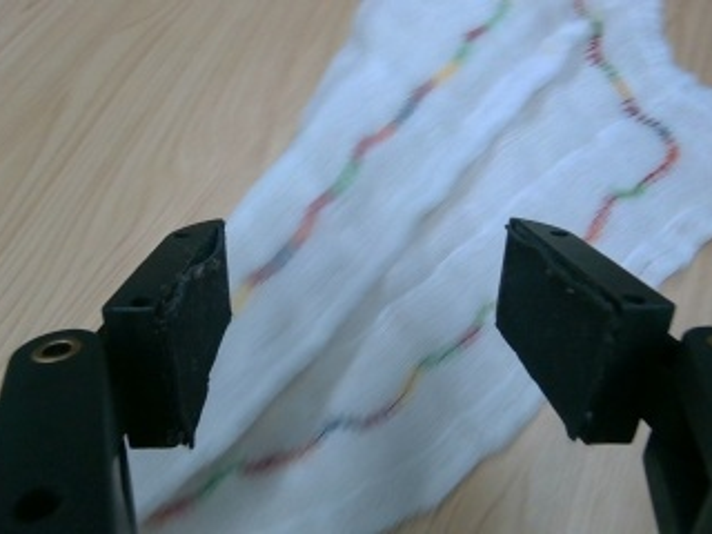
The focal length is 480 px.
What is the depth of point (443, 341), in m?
0.154
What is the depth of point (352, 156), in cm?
18.9
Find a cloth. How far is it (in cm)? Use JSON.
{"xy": [517, 167], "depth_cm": 17.8}
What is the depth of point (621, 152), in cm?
17.6
